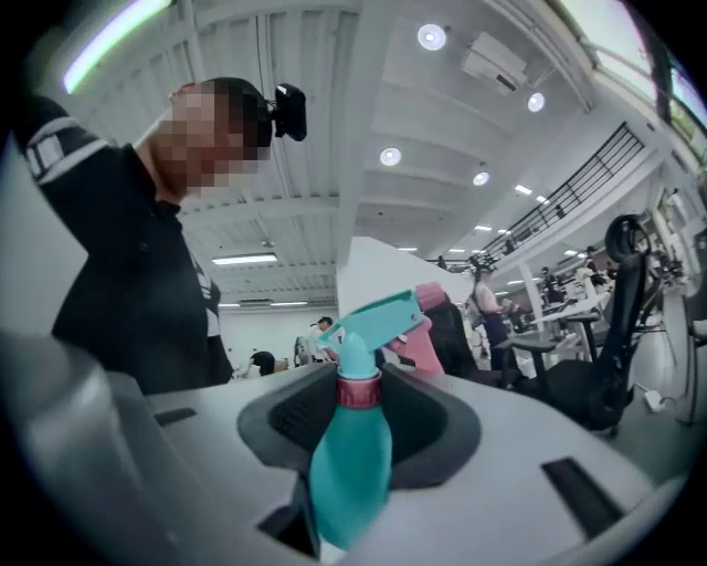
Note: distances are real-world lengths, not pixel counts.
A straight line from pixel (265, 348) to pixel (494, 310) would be 5.643 m long.
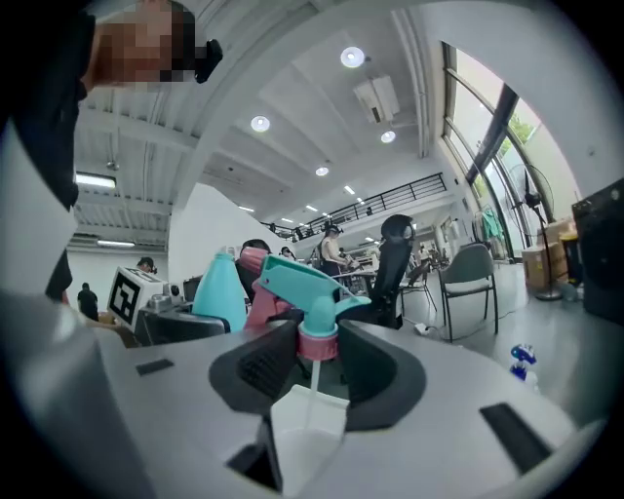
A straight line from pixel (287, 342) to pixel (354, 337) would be 0.046 m long.
